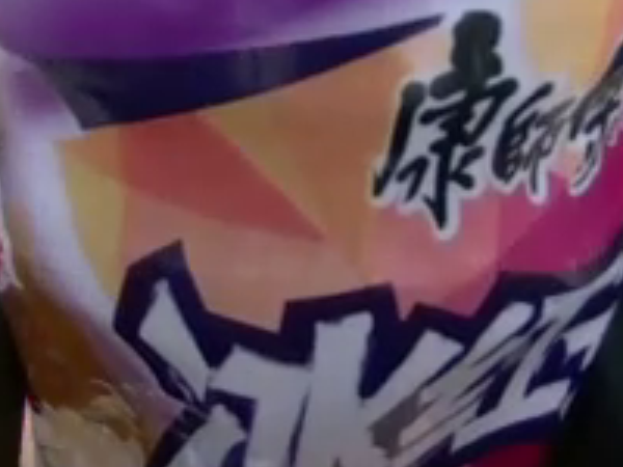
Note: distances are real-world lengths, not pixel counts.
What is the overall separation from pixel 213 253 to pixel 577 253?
0.091ft

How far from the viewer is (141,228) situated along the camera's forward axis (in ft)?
0.230

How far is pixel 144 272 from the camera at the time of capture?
72mm

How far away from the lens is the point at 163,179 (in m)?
0.067

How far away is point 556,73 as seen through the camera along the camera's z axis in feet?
0.222

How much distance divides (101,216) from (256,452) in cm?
2.4

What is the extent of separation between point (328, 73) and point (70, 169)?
20 mm

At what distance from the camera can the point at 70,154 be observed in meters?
0.068

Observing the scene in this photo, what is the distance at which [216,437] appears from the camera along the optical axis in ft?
0.265

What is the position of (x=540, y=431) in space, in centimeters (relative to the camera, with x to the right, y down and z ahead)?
(1.9, 1.6, 9.0)

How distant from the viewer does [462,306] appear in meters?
0.076

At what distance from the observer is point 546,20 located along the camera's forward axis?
0.213 feet

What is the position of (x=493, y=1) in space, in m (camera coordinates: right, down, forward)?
(0.011, -0.014, 0.062)

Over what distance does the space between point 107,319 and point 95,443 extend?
0.017 meters

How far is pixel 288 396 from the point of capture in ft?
0.255

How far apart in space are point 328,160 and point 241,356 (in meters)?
0.018

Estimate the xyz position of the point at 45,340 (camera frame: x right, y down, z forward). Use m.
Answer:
(-0.022, 0.009, 0.083)
